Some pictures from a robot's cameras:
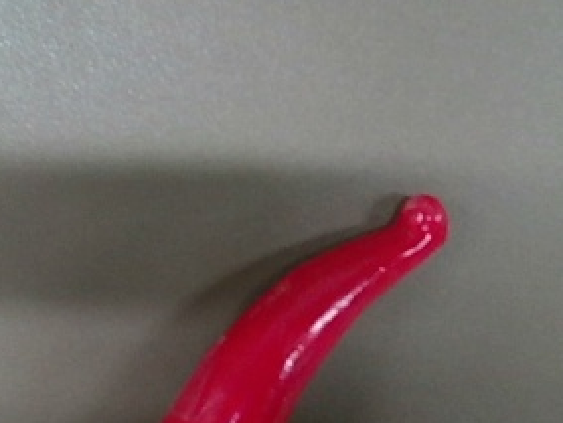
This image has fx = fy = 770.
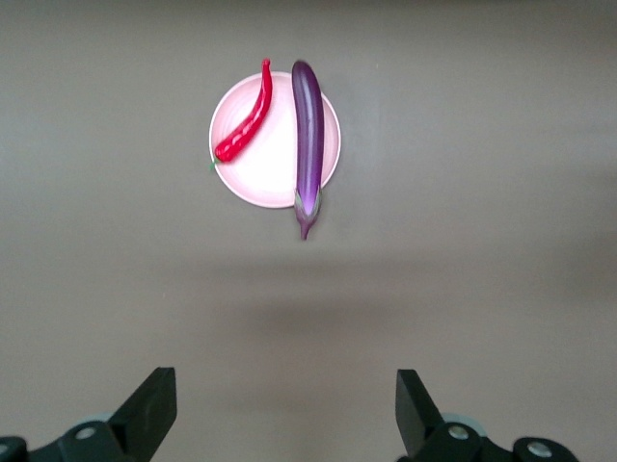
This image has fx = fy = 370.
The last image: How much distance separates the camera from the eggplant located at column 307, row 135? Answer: The eggplant located at column 307, row 135 sits 523 mm from the camera.
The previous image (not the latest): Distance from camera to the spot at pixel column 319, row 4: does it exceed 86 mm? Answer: Yes
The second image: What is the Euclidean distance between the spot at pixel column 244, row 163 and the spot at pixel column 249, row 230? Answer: The vector from the spot at pixel column 244, row 163 to the spot at pixel column 249, row 230 has a length of 106 mm.
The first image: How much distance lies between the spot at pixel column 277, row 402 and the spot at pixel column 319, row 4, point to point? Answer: The segment joining the spot at pixel column 277, row 402 and the spot at pixel column 319, row 4 has a length of 82 mm.
